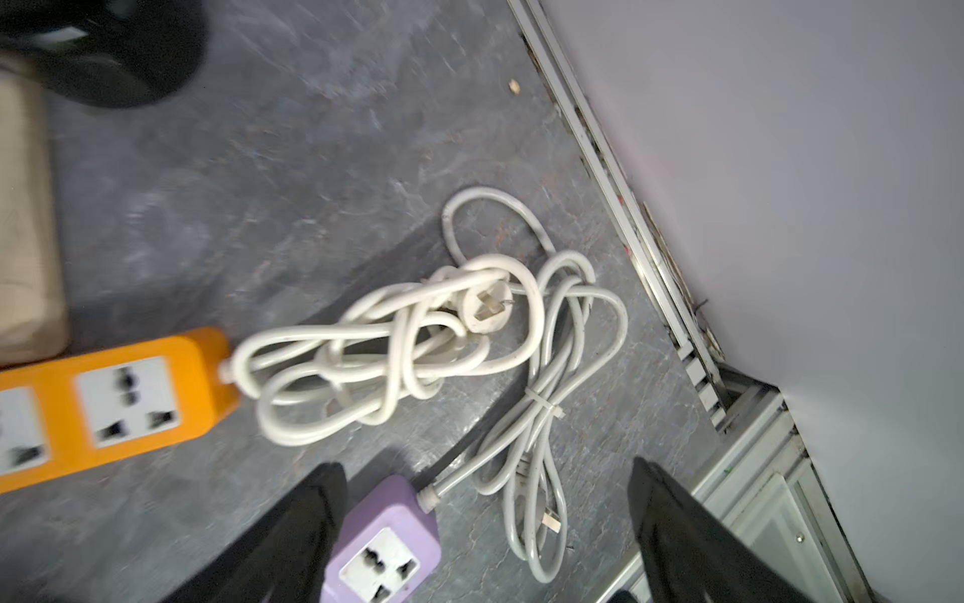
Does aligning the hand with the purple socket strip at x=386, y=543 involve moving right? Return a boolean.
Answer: False
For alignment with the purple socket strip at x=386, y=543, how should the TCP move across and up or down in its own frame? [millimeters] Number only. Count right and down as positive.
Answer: [-57, 121]
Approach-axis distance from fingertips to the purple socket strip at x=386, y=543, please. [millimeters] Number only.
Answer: 53
